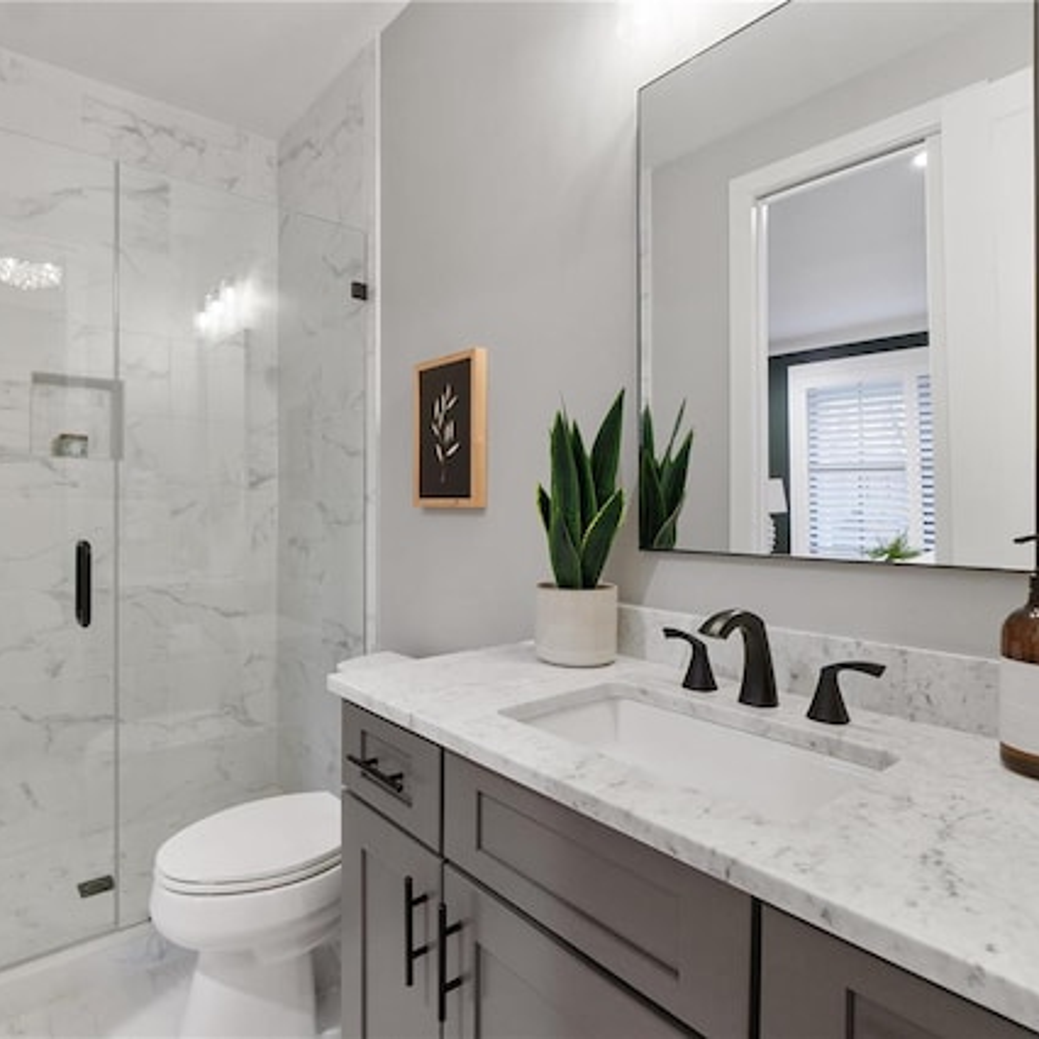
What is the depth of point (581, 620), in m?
1.223
